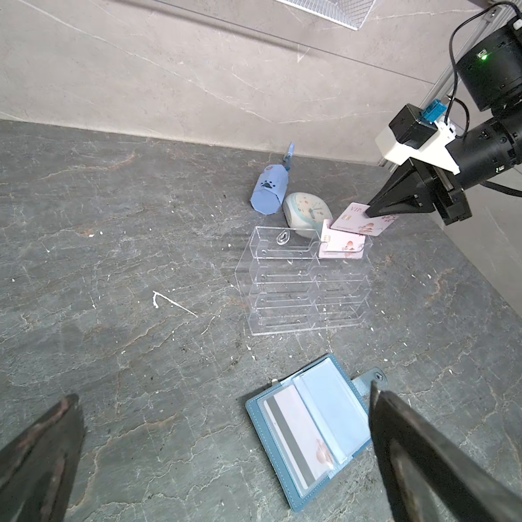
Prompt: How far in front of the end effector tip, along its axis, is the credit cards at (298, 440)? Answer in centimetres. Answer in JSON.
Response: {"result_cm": 13.9}

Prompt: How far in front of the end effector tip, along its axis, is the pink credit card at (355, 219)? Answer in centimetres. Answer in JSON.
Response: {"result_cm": 33.3}

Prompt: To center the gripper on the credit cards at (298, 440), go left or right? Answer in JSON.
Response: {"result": "right"}

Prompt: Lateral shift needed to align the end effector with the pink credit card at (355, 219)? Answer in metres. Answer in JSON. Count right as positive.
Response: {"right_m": 0.186}

